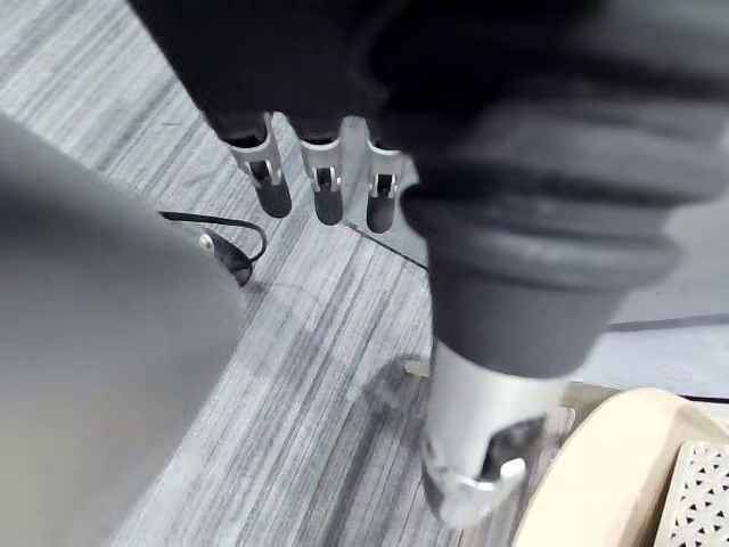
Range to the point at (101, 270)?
Roughly 105mm.

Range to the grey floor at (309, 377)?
Roughly 587mm.

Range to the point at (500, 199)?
Roughly 51mm.

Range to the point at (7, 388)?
Roughly 78mm.

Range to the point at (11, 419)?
Roughly 79mm.

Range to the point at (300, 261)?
Roughly 624mm.

